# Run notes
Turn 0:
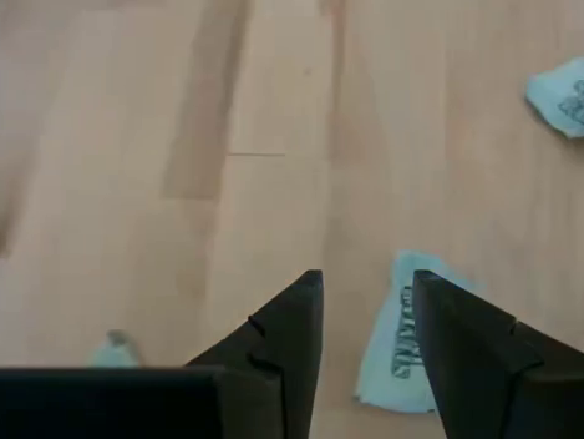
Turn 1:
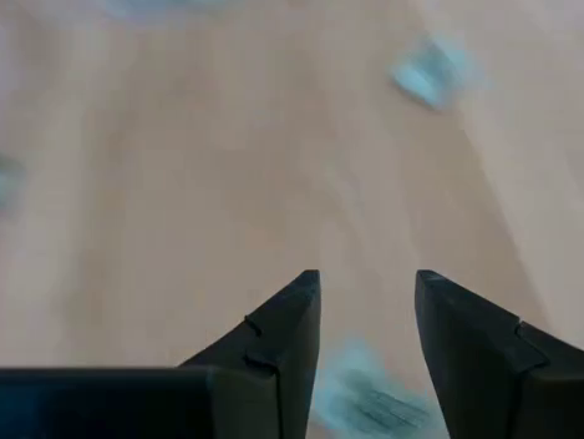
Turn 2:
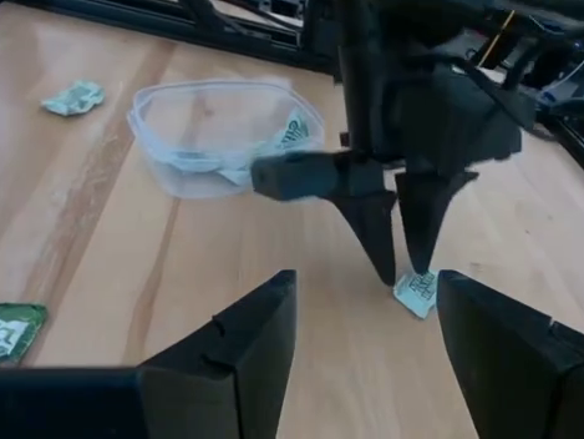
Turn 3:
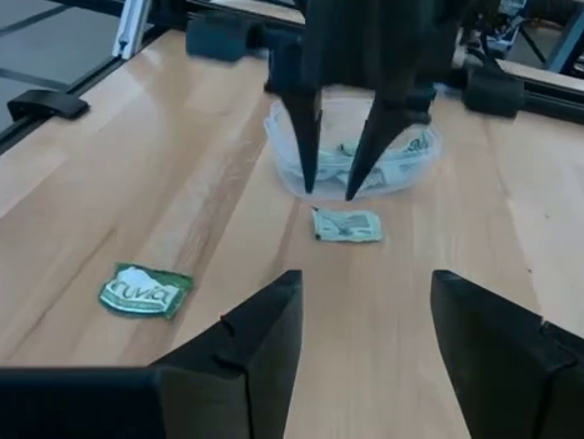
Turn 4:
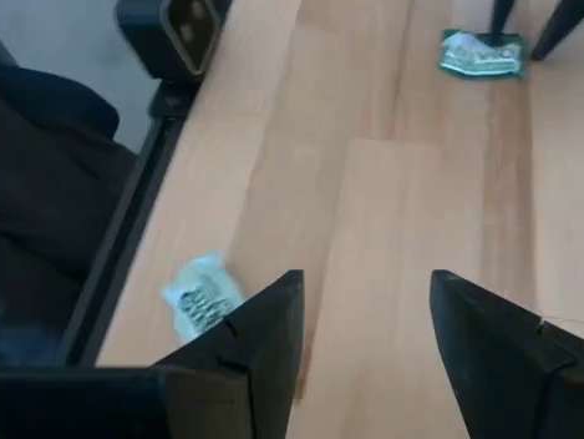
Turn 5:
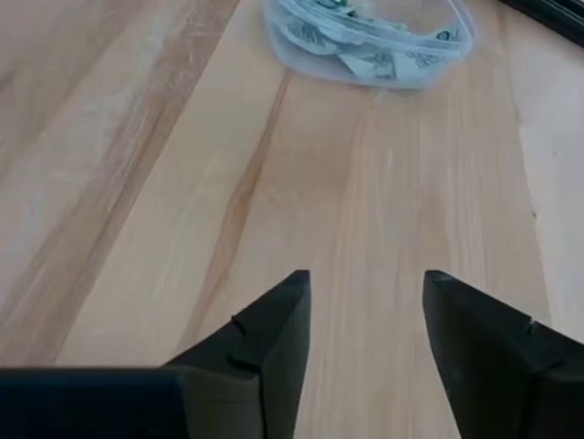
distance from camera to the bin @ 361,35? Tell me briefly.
Depth: 0.247m.

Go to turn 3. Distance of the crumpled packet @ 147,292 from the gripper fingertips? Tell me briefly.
0.176m from the fingertips.

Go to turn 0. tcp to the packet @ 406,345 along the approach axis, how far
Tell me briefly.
Approximately 0.025m.

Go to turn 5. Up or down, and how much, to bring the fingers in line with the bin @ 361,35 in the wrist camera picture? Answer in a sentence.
Jog 0.073m up.

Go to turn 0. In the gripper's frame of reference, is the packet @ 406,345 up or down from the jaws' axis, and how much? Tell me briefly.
A correction of 0.039m down.

